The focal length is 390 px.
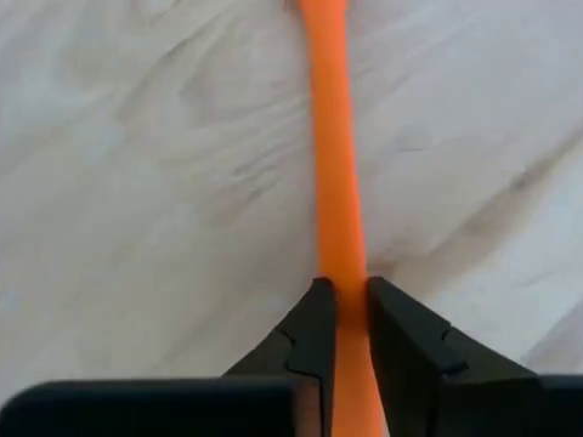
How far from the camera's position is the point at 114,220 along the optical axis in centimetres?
9.3

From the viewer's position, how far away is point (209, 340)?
0.314 feet

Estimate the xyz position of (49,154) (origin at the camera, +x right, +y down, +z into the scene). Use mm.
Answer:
(-55, -15, 92)

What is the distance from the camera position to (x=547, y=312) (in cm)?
10.2

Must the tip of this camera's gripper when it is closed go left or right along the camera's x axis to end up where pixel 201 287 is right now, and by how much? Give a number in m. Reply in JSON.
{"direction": "left", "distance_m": 0.037}

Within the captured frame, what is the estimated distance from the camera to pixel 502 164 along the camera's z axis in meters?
0.100

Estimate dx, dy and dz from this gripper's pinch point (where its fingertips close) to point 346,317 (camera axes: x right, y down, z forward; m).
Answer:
(-0.001, 0.005, -0.011)

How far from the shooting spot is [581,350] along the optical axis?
103 mm

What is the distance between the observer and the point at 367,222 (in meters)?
0.099

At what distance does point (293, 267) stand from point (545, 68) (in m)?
0.085

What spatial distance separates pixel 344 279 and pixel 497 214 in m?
0.044

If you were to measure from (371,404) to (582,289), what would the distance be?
0.066m

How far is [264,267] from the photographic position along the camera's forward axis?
0.316ft

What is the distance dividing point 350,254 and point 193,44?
0.206 feet

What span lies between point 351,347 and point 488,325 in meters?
0.038

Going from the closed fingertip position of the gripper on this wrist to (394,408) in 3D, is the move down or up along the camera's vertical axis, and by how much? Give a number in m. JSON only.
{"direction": "down", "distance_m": 0.019}

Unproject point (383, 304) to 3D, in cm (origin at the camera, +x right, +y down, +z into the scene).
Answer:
(2.0, 1.9, 8.6)

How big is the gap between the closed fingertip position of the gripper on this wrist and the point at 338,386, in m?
0.025

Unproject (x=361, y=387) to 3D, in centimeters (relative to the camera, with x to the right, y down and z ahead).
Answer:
(1.8, 4.3, 9.9)

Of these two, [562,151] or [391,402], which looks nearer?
[391,402]

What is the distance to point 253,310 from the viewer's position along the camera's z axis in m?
0.096

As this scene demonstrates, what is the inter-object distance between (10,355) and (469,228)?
11.5cm

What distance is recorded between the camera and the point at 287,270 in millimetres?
97
